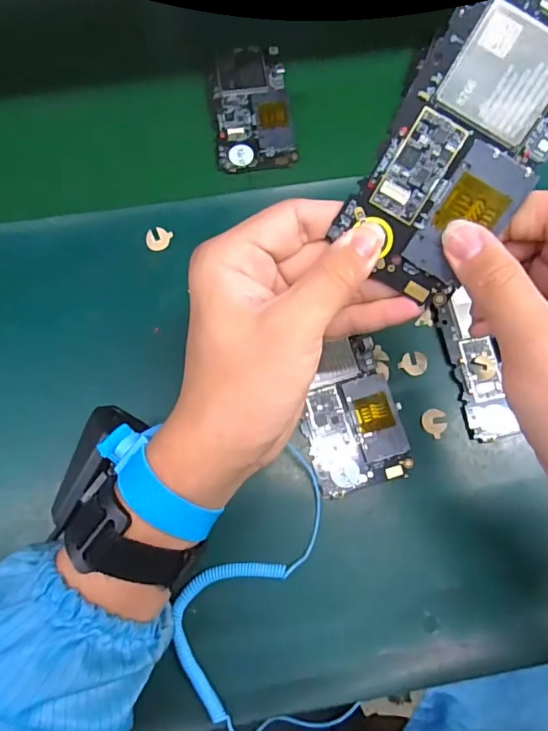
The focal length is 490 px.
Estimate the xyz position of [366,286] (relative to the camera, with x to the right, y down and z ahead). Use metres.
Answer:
(0.045, -0.039, 0.242)

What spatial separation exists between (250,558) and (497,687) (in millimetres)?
331

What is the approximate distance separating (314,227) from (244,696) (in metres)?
0.28

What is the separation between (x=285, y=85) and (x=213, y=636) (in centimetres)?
42.7

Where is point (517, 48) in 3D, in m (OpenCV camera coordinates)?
(0.097, -0.126, 0.196)

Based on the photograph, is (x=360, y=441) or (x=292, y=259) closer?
(x=292, y=259)

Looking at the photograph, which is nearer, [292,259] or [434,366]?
[292,259]

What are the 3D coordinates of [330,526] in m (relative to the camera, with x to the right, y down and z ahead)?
(0.038, 0.106, 0.325)

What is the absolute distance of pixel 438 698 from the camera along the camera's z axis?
0.46m

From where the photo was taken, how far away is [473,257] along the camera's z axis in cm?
21.1

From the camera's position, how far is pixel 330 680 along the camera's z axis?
30.0cm

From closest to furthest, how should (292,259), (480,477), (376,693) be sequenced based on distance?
1. (292,259)
2. (376,693)
3. (480,477)

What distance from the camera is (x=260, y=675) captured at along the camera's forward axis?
0.993 ft

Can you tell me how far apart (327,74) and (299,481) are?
0.34 meters

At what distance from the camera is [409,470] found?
13.20 inches

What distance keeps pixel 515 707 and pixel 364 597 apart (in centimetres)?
27.6

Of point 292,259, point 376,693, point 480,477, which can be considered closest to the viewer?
point 292,259

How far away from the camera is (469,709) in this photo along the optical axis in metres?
0.46

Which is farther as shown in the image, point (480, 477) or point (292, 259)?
point (480, 477)

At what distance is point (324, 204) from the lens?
233mm

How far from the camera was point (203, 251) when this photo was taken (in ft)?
0.74

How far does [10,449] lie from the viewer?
13.46 inches

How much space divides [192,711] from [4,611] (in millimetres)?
137
